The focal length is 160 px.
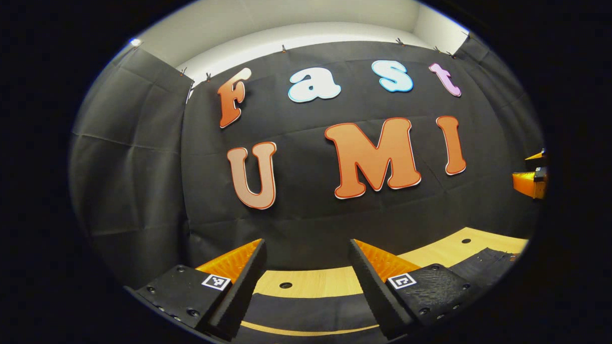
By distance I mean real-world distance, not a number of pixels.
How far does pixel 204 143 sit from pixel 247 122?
0.277 metres

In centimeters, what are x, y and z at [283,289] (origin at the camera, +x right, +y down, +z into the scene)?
(-9.1, 53.0, 46.8)

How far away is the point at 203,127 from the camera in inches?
29.03

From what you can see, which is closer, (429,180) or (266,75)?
(429,180)

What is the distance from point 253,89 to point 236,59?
0.539m

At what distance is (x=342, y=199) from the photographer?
61.5 centimetres

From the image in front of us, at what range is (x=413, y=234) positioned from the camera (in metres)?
0.538

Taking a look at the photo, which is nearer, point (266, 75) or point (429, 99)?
point (429, 99)

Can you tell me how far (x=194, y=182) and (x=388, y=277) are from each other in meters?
0.891

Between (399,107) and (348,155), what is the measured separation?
0.335m

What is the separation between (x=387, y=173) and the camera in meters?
0.566

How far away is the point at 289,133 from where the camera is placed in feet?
2.124

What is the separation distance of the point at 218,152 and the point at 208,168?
105 millimetres

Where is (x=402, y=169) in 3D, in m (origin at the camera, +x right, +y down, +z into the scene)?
(0.377, -0.011, 0.543)

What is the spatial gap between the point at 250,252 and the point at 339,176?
21.13 inches

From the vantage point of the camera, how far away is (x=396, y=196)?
0.560m

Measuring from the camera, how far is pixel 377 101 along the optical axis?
57.0 cm

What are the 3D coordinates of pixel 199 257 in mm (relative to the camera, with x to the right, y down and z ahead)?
(-603, 543, 628)

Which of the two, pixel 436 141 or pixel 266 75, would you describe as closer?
pixel 436 141

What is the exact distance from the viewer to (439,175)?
49.0 centimetres

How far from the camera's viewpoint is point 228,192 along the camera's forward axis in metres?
0.711
